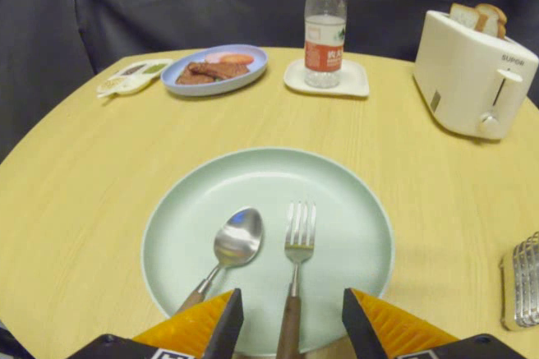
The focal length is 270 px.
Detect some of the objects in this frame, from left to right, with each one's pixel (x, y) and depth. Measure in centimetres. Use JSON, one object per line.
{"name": "light blue plate", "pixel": [168, 76], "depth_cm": 42.3}
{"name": "brown meat slice", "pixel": [223, 71], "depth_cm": 41.2}
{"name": "spoon with wooden handle", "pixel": [239, 240], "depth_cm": 21.1}
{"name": "white square plate", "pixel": [353, 80], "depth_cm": 42.4}
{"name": "light blue plate", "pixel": [355, 246], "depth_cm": 21.3}
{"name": "bread slice", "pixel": [469, 17], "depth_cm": 25.5}
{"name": "white toaster", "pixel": [474, 83], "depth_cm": 25.6}

